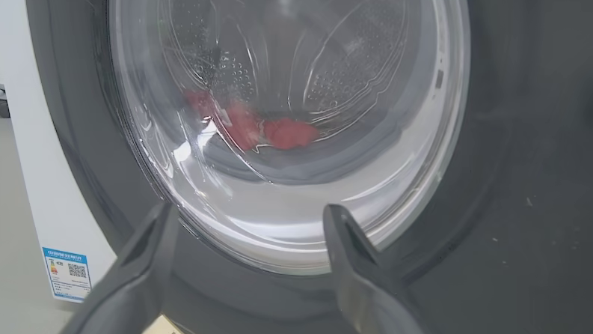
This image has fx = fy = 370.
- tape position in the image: Tape not found.
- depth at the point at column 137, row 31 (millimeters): 354
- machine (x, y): column 34, row 153
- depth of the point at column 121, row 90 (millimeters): 367
